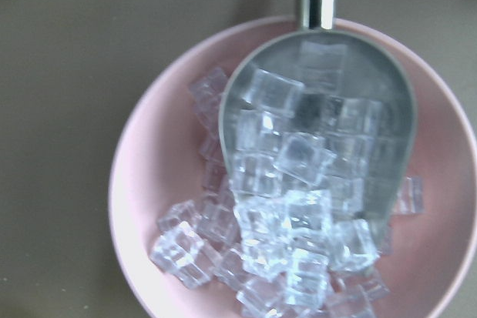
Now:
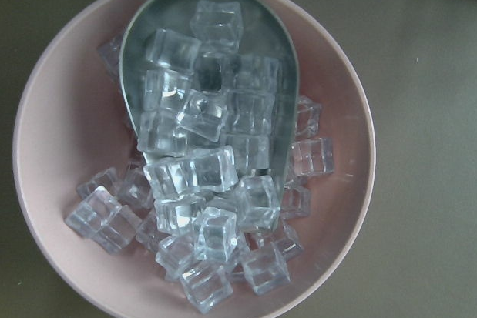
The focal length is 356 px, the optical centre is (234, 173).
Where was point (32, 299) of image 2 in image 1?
out of view
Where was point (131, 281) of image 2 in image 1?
out of view
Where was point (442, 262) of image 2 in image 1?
out of view
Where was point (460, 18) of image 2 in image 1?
out of view
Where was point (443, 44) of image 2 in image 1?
out of view
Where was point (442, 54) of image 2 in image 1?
out of view
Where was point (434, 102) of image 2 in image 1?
out of view
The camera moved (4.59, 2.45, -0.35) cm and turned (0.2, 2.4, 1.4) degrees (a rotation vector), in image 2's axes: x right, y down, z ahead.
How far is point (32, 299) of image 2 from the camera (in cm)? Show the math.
In image 1: out of view, so can't triangulate
Depth ≈ 30.5 cm
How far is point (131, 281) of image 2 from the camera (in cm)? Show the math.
In image 1: out of view, so can't triangulate
Depth ≈ 23.5 cm
